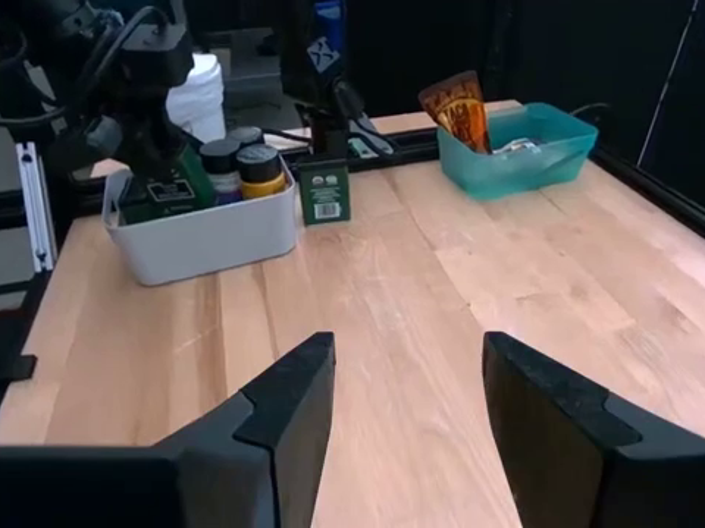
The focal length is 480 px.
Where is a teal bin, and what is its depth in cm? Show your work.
Position in the image: (492, 176)
Endpoints: (443, 168), (597, 131)
Size in the image = √((597 − 443)² + (168 − 131)²) = 158 px
Real size ≈ 20.2 cm
Distance from the camera = focal length × real size ÷ size in the image = 480 × 20.2 ÷ 158 = 61.4 cm
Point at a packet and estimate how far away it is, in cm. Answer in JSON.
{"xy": [453, 97], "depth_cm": 61.6}
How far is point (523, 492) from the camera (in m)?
0.083
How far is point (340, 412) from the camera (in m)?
0.374
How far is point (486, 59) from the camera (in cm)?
131.8
